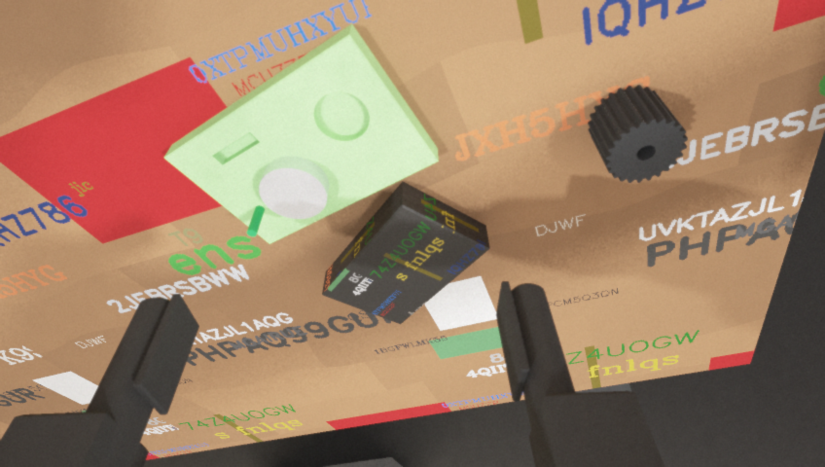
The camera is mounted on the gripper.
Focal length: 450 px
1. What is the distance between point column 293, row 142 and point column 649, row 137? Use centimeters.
Around 13 cm.
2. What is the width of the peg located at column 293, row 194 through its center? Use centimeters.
Around 3 cm.
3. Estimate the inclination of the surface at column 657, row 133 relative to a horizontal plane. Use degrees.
Around 0°.
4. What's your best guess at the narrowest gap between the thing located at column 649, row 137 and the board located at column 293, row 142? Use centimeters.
Around 6 cm.
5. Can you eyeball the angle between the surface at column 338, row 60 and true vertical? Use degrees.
Around 90°.
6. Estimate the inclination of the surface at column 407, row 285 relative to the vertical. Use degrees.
Around 90°.
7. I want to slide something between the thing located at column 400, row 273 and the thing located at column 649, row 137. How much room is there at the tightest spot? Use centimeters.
Around 6 cm.
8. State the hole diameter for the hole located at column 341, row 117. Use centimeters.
Around 2 cm.
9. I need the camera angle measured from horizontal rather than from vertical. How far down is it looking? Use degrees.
Around 45°.
